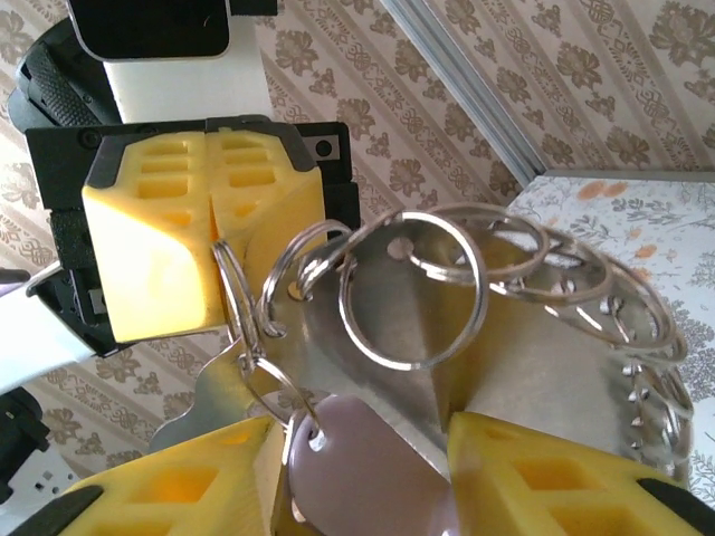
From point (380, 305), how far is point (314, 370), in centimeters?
1.9 centimeters
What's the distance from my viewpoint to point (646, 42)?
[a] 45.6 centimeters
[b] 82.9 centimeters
[a]
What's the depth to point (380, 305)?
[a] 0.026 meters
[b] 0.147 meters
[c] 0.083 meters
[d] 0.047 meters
[c]
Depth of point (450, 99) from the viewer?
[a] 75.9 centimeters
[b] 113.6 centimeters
[a]
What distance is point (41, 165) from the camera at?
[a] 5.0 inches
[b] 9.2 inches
[a]
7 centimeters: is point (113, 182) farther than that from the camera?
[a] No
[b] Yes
[b]
